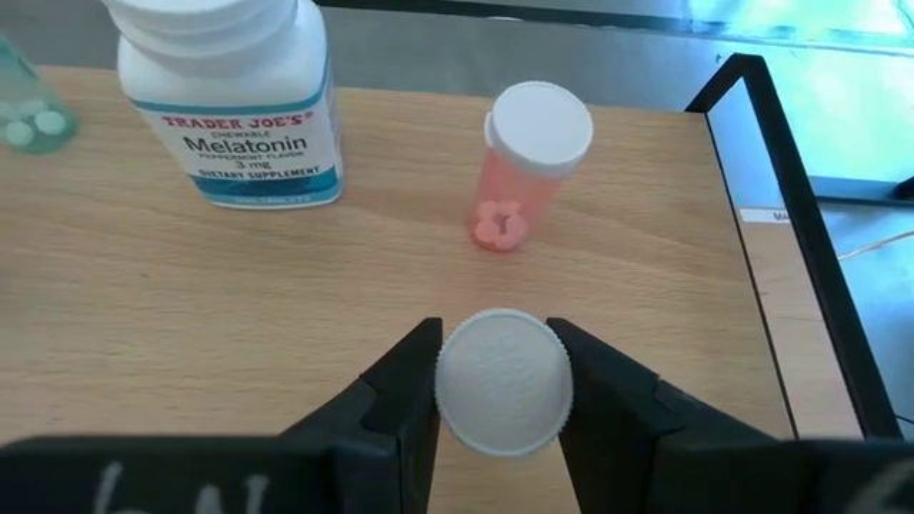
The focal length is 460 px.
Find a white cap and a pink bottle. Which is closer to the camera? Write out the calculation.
White cap: at (503, 371), depth ≈ 8.9 cm
Pink bottle: at (537, 120), depth ≈ 11.6 cm
Depths: 8.9 < 11.6
Answer: white cap
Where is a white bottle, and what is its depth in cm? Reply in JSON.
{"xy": [223, 62], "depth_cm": 11.0}
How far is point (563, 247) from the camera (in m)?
0.177
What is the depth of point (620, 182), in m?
0.192
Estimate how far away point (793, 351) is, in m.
0.310
